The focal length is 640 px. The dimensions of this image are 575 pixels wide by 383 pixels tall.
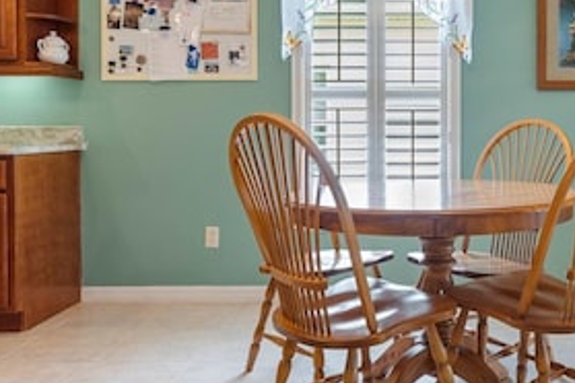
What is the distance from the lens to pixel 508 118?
3246 millimetres

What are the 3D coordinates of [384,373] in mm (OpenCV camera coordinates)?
(324, 590, 2080)

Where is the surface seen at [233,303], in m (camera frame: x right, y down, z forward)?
(-0.26, 0.59, 3.51)

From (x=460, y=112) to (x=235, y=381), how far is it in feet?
5.84

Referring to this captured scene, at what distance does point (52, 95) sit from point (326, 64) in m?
1.47

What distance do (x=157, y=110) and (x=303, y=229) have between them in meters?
2.20

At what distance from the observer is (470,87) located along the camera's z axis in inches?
129

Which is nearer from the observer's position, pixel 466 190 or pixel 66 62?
pixel 466 190

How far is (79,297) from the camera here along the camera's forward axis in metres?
3.71

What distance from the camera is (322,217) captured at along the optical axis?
5.30ft

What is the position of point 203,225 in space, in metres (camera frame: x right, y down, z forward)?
(-0.43, 0.18, 3.59)

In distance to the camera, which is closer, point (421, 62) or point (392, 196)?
point (392, 196)

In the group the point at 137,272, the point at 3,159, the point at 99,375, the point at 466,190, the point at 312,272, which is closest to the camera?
the point at 312,272

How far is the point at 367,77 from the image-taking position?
339 cm

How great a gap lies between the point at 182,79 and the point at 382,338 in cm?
235

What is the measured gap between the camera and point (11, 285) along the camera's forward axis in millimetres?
3136

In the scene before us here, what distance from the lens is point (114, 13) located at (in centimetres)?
357

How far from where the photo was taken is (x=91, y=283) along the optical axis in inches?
146

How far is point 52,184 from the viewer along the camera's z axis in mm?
3406

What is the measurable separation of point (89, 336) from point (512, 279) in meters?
2.01

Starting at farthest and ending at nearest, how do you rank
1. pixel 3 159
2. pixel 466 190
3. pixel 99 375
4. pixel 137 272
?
1. pixel 137 272
2. pixel 3 159
3. pixel 99 375
4. pixel 466 190

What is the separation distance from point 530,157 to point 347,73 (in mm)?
1120
